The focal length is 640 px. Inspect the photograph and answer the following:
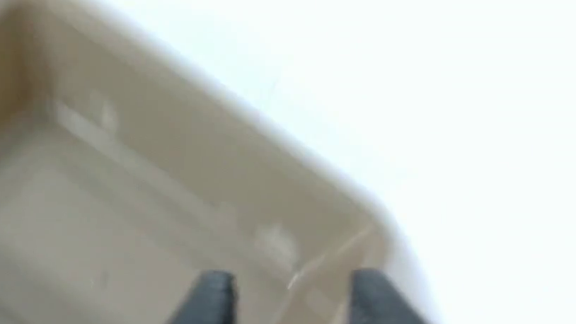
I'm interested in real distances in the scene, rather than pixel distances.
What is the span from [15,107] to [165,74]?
0.382 feet

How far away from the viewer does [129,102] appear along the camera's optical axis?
1.411 feet

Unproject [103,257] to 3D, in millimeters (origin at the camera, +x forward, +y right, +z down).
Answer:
(427, -124, 64)

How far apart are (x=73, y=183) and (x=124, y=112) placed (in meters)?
0.061

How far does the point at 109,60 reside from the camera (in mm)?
413

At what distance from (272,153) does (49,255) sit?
6.26 inches

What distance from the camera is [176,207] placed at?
46.3 cm

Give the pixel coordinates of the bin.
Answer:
[41,97]

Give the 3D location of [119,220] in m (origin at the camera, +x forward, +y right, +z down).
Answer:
(0.442, -0.117, 0.041)

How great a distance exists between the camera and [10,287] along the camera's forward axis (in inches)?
15.68

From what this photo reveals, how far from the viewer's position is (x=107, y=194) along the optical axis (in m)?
0.446

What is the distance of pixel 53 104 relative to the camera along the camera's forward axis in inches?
17.68

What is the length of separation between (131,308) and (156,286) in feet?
0.071

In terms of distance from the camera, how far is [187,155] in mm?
442

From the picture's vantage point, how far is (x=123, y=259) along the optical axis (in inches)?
17.00
